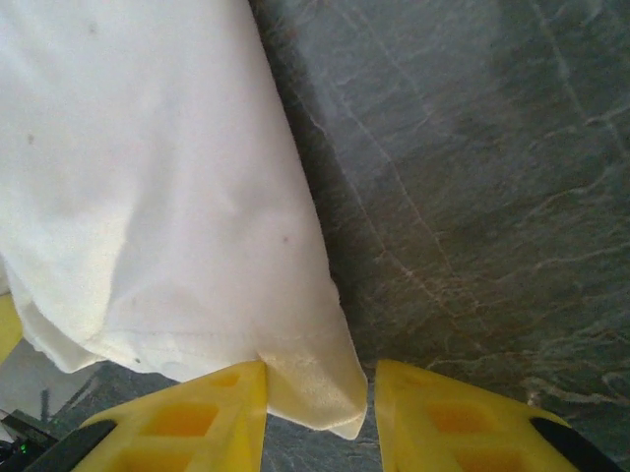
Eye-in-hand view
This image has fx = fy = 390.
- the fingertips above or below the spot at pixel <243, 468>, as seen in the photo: Above.
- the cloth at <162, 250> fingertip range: 5.5 centimeters.
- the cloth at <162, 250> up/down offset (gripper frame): 2.1 centimeters up.
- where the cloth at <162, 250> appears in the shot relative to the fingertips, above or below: Above.
